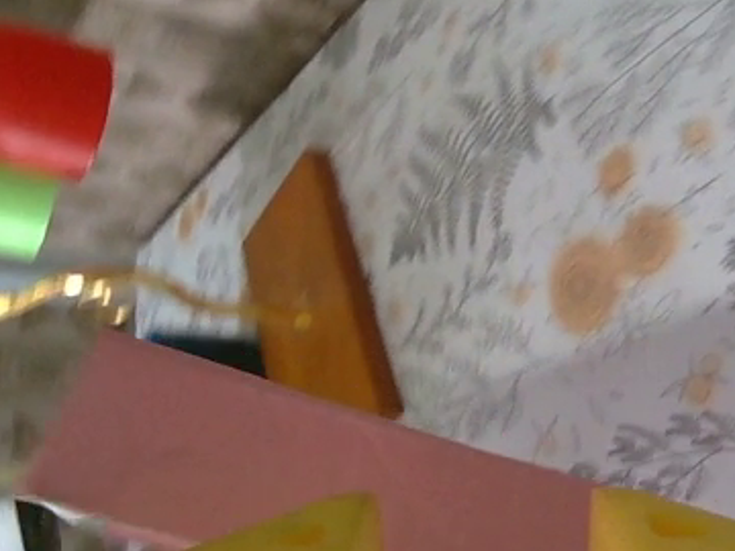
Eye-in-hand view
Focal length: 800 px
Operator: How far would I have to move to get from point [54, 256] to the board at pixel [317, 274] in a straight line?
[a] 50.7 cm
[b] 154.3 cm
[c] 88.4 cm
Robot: [a]
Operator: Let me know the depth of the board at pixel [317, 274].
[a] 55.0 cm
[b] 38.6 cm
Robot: [a]
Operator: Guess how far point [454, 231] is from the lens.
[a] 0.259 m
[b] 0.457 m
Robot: [b]
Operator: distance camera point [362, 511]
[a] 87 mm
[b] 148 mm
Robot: [a]
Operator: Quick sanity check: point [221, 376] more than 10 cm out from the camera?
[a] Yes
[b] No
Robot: [a]
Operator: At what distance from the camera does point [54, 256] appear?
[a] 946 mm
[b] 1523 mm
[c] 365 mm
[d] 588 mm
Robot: [a]
